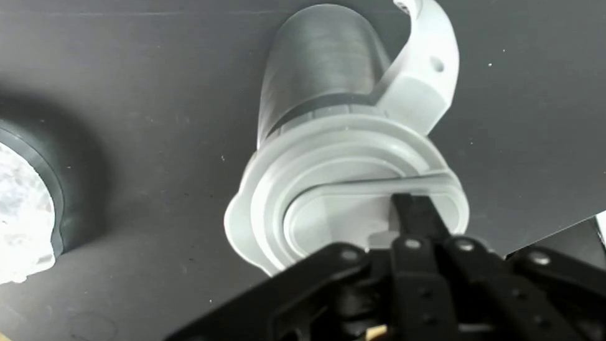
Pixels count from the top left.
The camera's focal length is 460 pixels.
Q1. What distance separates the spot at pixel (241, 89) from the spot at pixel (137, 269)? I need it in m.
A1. 0.235 m

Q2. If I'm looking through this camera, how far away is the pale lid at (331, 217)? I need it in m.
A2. 0.169 m

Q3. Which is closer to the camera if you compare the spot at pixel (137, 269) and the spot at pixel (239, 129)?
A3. the spot at pixel (239, 129)

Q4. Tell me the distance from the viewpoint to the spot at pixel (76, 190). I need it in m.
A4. 0.449 m

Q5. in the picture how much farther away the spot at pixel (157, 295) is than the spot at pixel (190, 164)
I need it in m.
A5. 0.079 m

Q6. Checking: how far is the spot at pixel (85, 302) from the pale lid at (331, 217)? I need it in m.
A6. 0.448 m

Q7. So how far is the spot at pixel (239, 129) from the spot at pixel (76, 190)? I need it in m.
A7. 0.172 m

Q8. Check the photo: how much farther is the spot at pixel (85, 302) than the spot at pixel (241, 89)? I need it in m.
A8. 0.120 m

